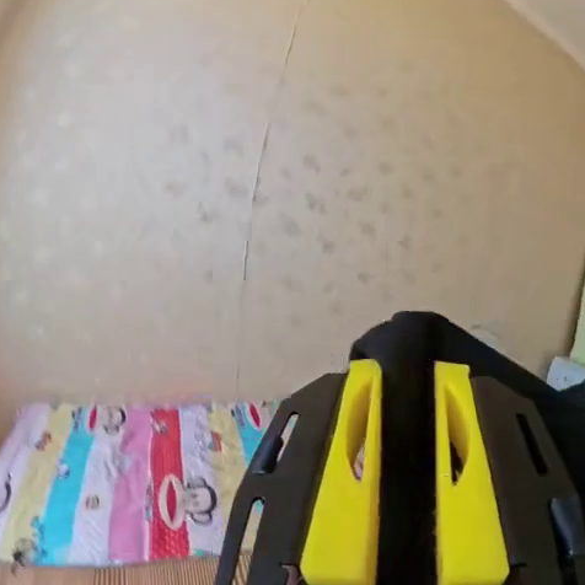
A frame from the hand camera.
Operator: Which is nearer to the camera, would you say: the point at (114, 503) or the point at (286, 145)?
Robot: the point at (114, 503)
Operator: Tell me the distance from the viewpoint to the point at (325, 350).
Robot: 5.3 feet
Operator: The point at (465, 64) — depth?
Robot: 4.9 feet
